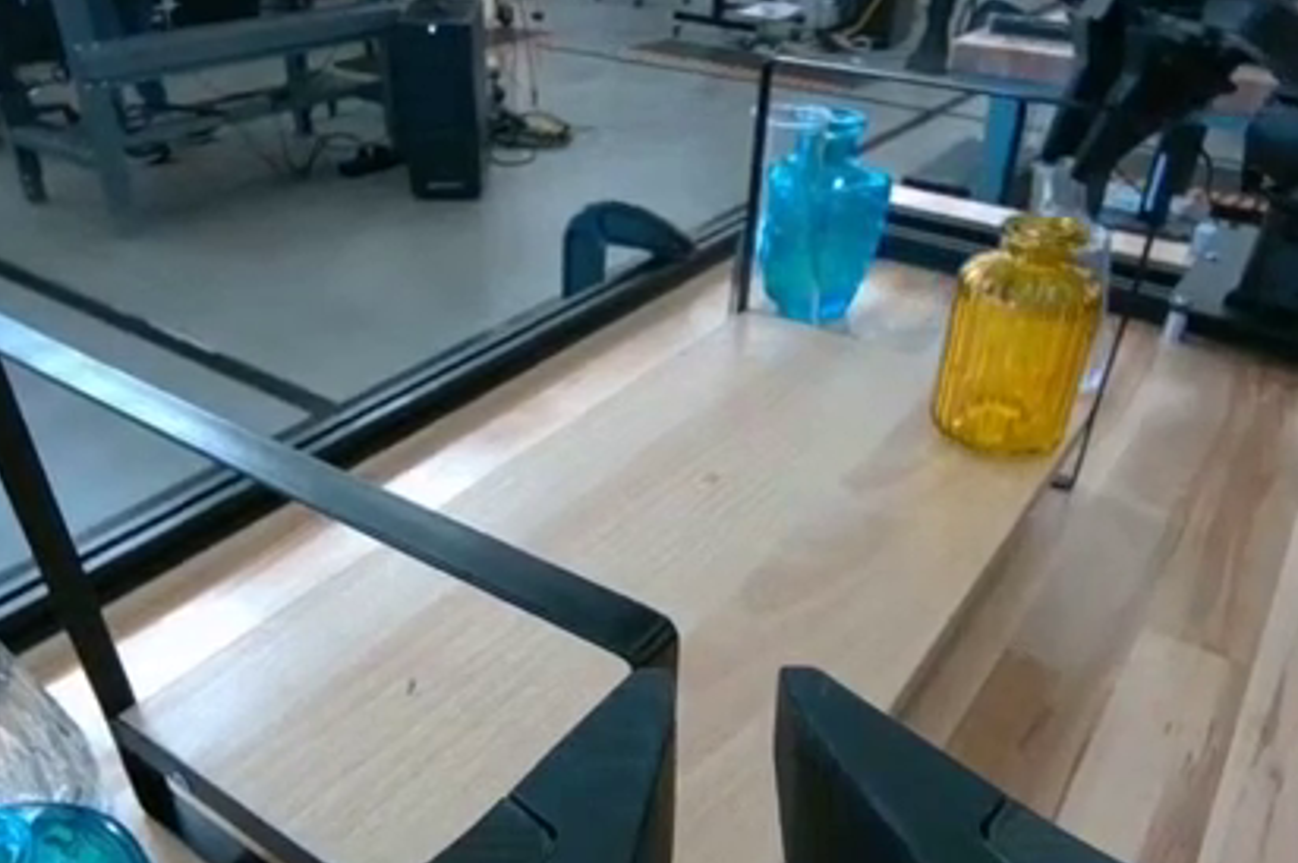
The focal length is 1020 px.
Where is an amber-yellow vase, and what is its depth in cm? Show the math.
Position in the image: (1031, 294)
Edge pixels: (994, 451), (1048, 218)
Apparent size = sqrt((1048 - 994)^2 + (451 - 218)^2) = 239 px
True size: about 10.2 cm
Depth = focal length * true size / apparent size = 1020 * 10.2 / 239 = 43.5 cm
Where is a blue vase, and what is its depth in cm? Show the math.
Position in the image: (820, 187)
Edge pixels: (762, 206), (884, 223)
Apparent size = sqrt((884 - 762)^2 + (223 - 206)^2) = 123 px
True size: about 7.9 cm
Depth = focal length * true size / apparent size = 1020 * 7.9 / 123 = 65.5 cm
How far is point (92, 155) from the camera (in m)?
3.279
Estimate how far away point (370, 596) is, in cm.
36.8
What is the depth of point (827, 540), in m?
0.405
